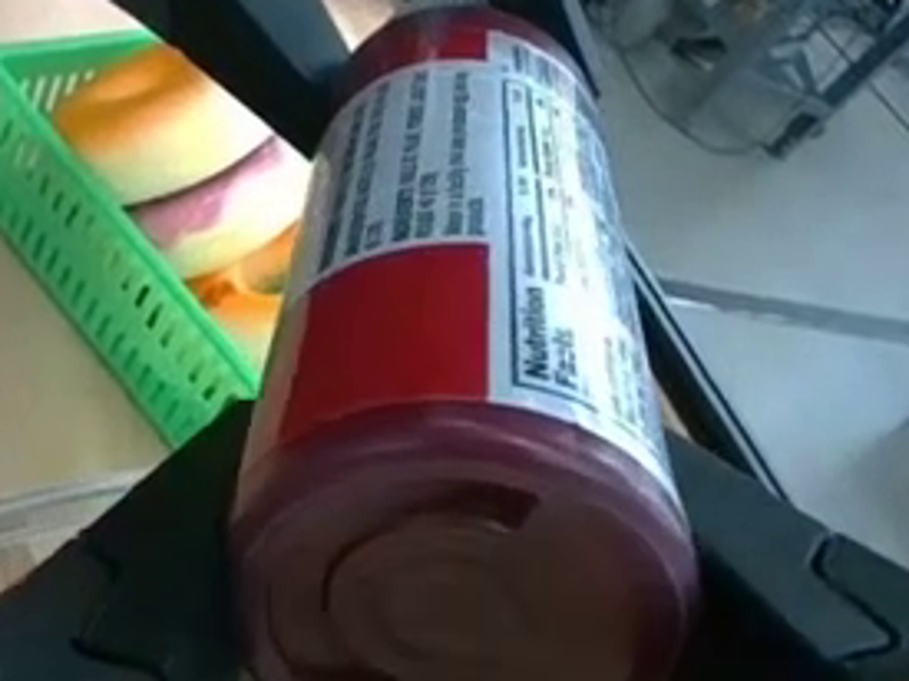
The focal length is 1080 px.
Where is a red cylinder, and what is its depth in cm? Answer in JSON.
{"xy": [464, 557], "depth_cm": 7.4}
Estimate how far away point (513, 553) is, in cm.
7.3
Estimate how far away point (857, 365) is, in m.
2.90
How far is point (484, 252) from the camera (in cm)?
8.9
